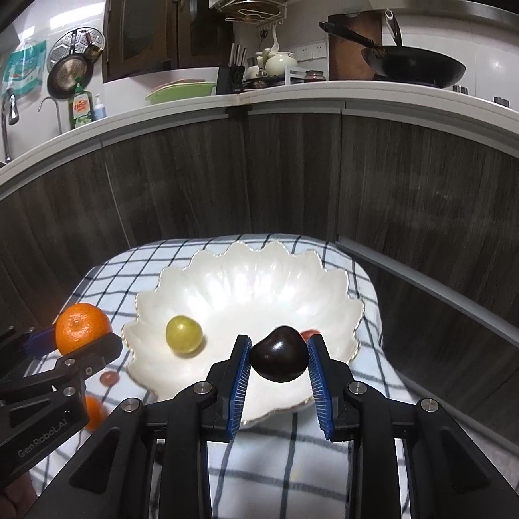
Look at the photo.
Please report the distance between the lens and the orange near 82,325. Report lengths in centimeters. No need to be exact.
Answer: 12 cm
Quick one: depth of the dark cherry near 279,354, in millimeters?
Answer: 108 mm
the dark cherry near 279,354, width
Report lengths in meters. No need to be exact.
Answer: 0.03 m
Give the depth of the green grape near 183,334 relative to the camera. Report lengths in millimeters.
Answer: 270 mm
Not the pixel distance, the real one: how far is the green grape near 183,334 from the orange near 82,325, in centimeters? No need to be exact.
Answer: 16 cm
